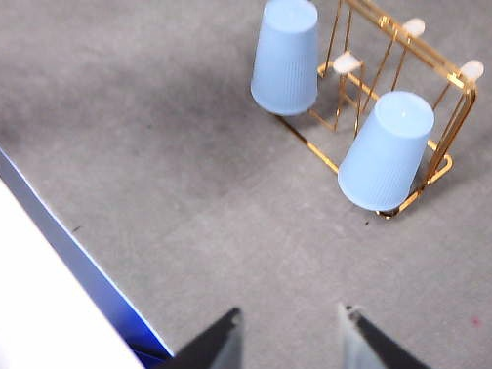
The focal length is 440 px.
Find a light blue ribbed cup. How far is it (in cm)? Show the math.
Position in the image: (283, 87)
Edge pixels: (256, 56), (317, 58)
Apparent size = sqrt((317 - 256)**2 + (58 - 56)**2) = 61 px
Actual size ~ 6.7 cm
Distance from the camera = focal length * actual size / apparent size = 440 * 6.7 / 61 = 48.3 cm
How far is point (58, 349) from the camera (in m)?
0.430
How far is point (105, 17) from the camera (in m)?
0.637
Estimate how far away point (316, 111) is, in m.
0.585
